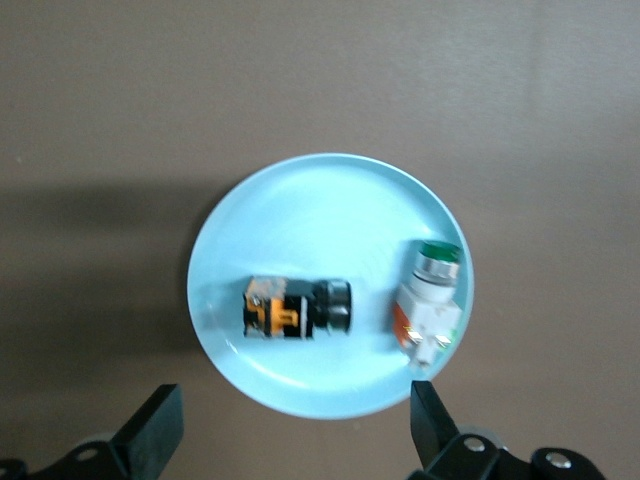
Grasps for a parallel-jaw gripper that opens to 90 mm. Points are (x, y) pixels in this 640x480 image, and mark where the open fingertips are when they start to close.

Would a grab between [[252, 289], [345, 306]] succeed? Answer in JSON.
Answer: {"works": false, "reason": "too_narrow"}

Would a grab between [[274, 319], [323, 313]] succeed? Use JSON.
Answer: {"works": false, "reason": "too_narrow"}

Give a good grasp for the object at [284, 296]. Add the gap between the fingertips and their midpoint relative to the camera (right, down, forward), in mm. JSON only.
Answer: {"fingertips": [[233, 303], [363, 291]], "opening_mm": 87, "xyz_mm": [-17, 36, 260]}

